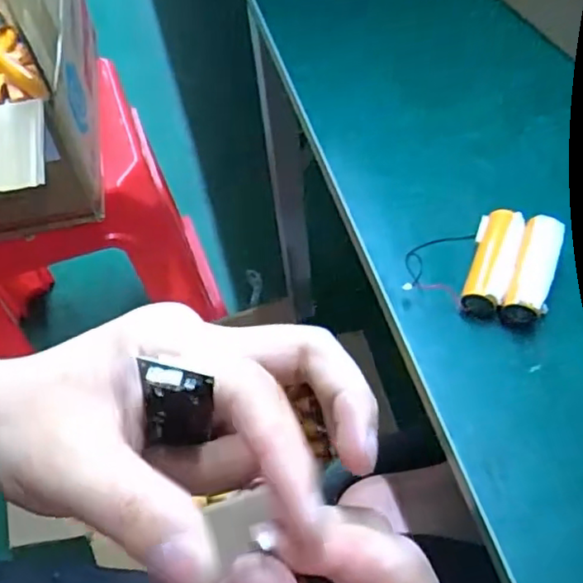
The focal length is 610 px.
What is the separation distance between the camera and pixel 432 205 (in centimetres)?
43.7

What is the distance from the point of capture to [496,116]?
475mm

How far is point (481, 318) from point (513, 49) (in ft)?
0.880

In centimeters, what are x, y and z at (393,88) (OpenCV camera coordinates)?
(8.4, -16.6, 50.5)

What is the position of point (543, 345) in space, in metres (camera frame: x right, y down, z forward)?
(0.149, 0.032, 0.364)

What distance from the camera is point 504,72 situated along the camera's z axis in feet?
1.642

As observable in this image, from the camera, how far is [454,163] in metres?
0.455

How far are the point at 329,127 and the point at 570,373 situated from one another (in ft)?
0.848

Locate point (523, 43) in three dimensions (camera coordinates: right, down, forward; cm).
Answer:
(19.7, -21.1, 52.3)

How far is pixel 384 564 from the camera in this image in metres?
0.180

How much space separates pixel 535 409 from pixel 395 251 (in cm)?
13.4

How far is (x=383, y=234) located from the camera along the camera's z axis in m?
0.427

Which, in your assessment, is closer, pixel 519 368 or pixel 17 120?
pixel 519 368

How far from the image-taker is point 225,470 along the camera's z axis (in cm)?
22.4

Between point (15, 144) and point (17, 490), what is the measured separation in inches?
15.99

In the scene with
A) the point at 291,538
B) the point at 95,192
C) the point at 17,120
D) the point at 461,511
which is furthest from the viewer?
the point at 95,192

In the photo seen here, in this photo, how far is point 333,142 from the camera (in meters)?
0.480

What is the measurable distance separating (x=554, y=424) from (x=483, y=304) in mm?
79

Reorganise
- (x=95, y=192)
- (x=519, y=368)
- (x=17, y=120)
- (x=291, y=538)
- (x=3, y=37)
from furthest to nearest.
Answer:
1. (x=3, y=37)
2. (x=95, y=192)
3. (x=17, y=120)
4. (x=519, y=368)
5. (x=291, y=538)

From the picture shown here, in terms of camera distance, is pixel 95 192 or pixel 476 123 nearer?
pixel 476 123

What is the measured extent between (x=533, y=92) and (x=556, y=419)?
0.891ft

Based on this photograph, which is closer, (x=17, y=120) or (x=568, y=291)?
(x=568, y=291)

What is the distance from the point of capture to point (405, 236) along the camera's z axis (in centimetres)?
42.3
